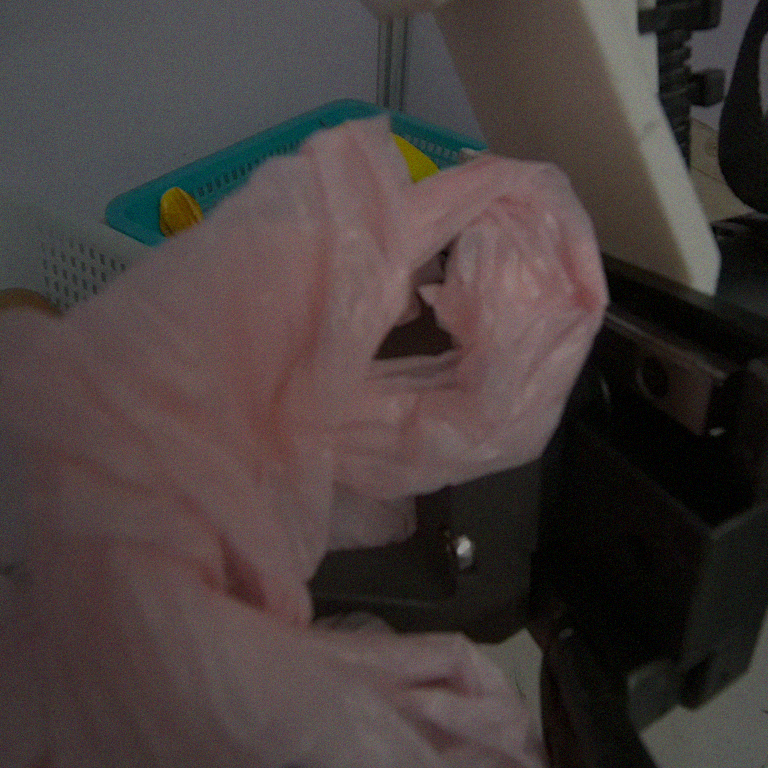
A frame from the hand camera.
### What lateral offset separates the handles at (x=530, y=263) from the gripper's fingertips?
right: 9 mm

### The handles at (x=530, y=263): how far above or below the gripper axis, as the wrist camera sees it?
up: 66 mm

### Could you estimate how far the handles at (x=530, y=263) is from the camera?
67 mm

